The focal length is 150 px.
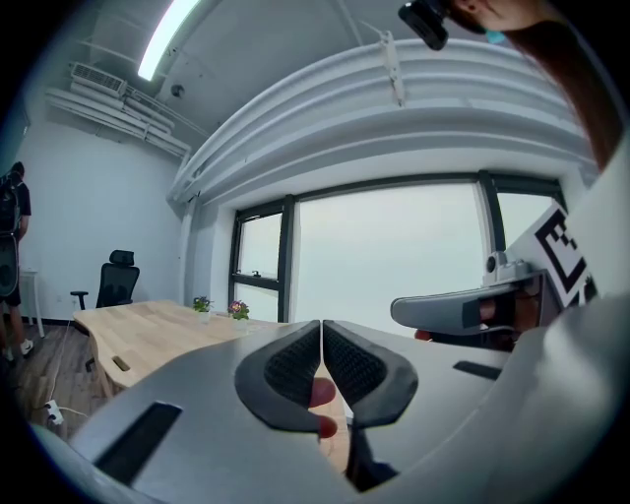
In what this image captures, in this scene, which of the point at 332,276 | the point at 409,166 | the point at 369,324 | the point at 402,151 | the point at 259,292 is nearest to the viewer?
the point at 402,151

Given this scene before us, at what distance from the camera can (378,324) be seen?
3.337 ft

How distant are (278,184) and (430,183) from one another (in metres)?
1.26

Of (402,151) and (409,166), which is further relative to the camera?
(409,166)

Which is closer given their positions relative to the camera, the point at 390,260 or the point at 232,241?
the point at 390,260

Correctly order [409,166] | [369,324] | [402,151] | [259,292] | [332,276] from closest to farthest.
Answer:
[402,151] < [409,166] < [369,324] < [332,276] < [259,292]

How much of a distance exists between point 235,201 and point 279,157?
780mm

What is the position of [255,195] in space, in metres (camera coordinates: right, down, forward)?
(-0.657, -0.584, 1.450)

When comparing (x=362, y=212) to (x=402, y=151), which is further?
(x=362, y=212)

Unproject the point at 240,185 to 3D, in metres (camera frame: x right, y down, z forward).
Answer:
(-0.858, -0.726, 1.471)

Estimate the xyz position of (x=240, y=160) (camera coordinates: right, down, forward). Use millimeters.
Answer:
(-693, -809, 1131)

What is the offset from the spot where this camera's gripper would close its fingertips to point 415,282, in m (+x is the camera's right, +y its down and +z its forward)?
(0.688, 0.171, 0.821)

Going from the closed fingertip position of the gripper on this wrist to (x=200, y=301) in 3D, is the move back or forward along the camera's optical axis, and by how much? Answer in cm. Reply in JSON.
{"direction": "forward", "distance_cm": 57.2}

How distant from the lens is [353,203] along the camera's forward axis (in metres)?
1.21

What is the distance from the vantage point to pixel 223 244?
1.72 meters

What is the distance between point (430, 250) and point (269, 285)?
147.2 centimetres

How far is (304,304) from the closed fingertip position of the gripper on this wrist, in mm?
1312

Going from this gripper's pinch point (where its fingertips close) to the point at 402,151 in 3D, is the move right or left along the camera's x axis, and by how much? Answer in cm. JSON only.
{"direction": "right", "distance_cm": 50.7}

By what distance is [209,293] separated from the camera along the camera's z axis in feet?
5.07

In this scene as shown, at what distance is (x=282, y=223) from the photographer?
1.43 metres

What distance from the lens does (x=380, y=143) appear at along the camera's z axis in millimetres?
804

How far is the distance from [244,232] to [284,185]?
0.96 meters

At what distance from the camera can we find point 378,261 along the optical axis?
1.07 metres

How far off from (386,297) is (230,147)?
1.77 metres

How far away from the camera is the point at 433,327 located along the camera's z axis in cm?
8.5

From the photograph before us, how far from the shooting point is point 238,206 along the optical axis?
5.683ft

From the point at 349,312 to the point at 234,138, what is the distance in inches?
66.94
